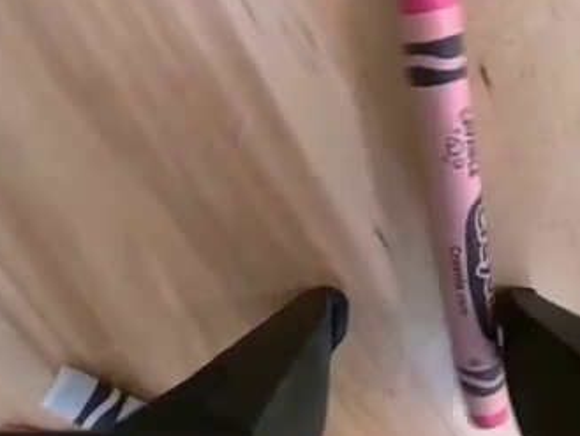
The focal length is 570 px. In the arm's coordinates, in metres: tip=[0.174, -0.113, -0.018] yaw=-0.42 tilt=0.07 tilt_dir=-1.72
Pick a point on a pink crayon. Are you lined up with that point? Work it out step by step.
Pink crayon: pixel (452, 193)
Where the gripper would land: (420, 307)
Gap right in the picture ≈ 0.003 m
Gap up in the picture ≈ 0.027 m
Picture right, in the arm's axes = (cos(yaw), sin(yaw)) = (cos(-0.42), sin(-0.42)) = (0.913, -0.408)
Picture up, in the arm's axes = (-sin(yaw), cos(yaw)) = (0.408, 0.913)
Move = gap right × picture right + gap up × picture up = 0.003 × (0.913, -0.408) + 0.027 × (0.408, 0.913) = (0.014, 0.023) m
Target = tip + move = (0.174, -0.113) + (0.014, 0.023) = (0.188, -0.090) m
Length of the move = √(0.014² + 0.023²) = 0.027 m
Lined up (within 0.02 m)? 0.027 ≥ 0.02, so no
